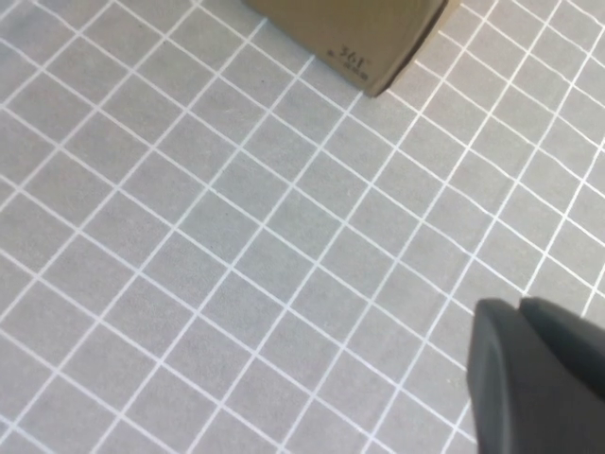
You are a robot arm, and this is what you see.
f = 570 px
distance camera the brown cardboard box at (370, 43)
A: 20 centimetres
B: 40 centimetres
B
